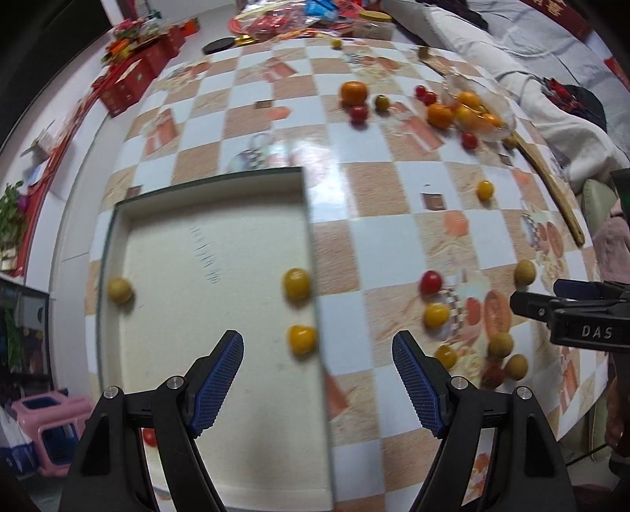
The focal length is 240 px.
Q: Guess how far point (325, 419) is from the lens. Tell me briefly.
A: 6.7in.
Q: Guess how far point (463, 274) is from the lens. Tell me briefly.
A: 8.0in.
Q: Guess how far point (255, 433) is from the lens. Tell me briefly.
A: 6.4in.
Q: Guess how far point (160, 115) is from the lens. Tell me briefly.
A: 10.5in.
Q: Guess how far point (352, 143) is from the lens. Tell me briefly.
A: 9.6in.
